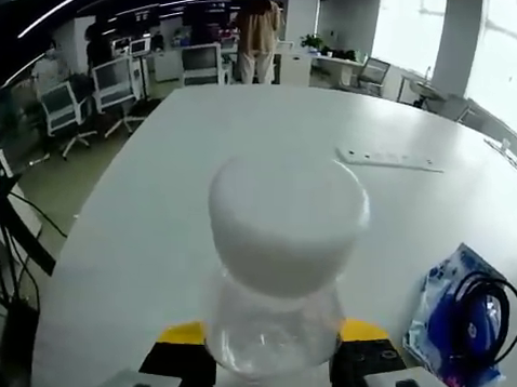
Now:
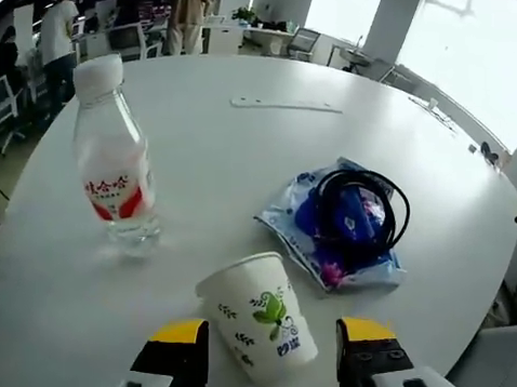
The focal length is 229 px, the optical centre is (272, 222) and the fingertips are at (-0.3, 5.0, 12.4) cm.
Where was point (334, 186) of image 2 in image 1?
[471, 296]
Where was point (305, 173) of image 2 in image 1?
[434, 268]
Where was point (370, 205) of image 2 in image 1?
[491, 310]
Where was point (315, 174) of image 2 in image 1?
[442, 269]
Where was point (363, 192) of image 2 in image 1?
[489, 299]
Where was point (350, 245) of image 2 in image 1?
[472, 359]
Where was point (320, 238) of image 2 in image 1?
[452, 356]
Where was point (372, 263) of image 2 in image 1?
[483, 373]
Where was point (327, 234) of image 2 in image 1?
[456, 349]
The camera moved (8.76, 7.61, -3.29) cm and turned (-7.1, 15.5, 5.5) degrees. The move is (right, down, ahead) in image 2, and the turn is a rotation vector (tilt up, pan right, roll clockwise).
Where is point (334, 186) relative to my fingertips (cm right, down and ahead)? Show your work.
In image 1: (471, 296)
Lens distortion: too large to triangulate
Depth by eye ≈ 24.9 cm
Right of the camera ≈ 7.0 cm
Down from the camera ≈ -4.0 cm
From the fingertips = (right, down, depth) - fingertips = (7.0, -4.0, 24.9) - (-0.3, 5.0, 12.4) = (7.3, -9.0, 12.5) cm
Would the fingertips close on that exact spot? no
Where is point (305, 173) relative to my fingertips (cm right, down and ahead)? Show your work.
In image 1: (434, 268)
Lens distortion: too large to triangulate
Depth by eye ≈ 30.8 cm
Right of the camera = (x - centre x) · depth / focal length = (305 - 272) · 30.8 / 229 = 4.4 cm
Down from the camera = (y - centre y) · depth / focal length = (173 - 222) · 30.8 / 229 = -6.6 cm
From the fingertips = (right, down, depth) - fingertips = (4.4, -6.6, 30.8) - (-0.3, 5.0, 12.4) = (4.7, -11.6, 18.4) cm
Would the fingertips close on that exact spot? no
